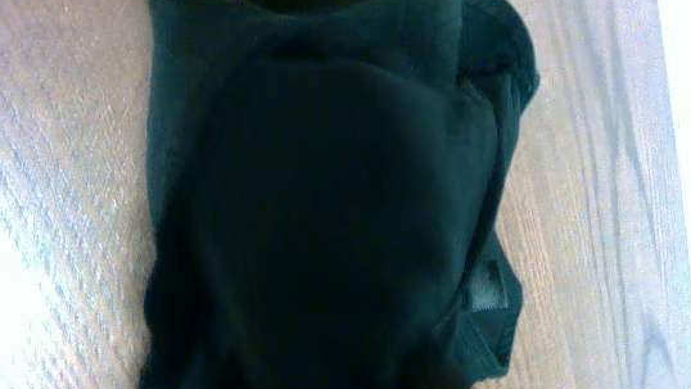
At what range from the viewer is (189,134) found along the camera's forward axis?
137 mm

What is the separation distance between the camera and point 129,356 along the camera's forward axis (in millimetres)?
135

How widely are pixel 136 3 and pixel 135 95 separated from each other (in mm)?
29

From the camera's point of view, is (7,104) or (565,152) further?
(565,152)

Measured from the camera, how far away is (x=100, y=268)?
0.425ft

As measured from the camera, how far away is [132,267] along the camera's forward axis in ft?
0.440

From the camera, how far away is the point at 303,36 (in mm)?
143

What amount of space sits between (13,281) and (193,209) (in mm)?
52

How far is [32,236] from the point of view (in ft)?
0.395

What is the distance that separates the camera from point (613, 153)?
301mm

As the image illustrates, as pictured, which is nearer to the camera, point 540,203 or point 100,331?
point 100,331

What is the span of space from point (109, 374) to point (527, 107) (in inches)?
9.32

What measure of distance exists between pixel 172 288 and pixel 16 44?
8.3 cm

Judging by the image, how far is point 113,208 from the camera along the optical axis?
5.15 inches

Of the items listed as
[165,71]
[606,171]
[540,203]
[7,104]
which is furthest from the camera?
[606,171]

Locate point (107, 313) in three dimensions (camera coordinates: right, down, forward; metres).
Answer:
(-0.075, 0.037, 0.131)

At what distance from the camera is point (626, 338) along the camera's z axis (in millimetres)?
327

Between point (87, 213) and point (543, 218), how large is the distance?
0.240 m

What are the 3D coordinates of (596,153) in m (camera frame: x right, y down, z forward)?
(0.176, -0.029, 0.287)

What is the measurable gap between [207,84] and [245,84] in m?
0.013

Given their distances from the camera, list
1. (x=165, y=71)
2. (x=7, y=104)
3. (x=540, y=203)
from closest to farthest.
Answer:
(x=7, y=104) < (x=165, y=71) < (x=540, y=203)

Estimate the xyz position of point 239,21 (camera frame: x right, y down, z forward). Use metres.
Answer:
(-0.036, -0.058, 0.141)

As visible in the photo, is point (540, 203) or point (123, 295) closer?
point (123, 295)
